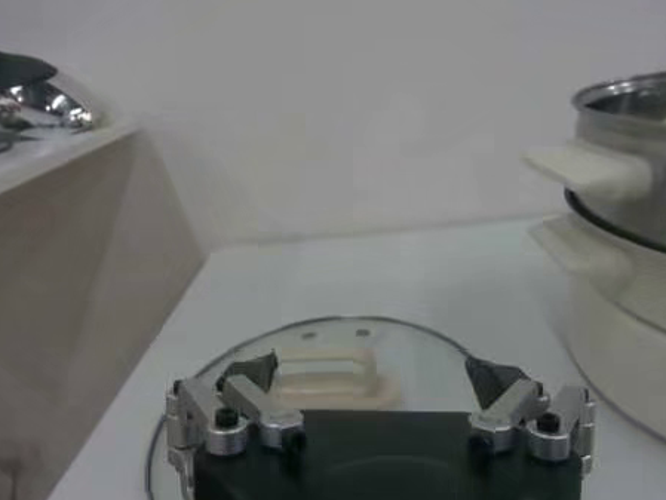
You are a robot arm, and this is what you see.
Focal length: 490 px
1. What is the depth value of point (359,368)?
About 37.8 centimeters
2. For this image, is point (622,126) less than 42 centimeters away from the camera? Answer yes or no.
Yes
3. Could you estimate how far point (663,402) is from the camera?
About 31.1 centimeters
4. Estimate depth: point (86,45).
About 65.5 centimeters
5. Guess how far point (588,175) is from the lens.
About 28.1 centimeters
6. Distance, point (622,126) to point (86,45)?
About 65.4 centimeters
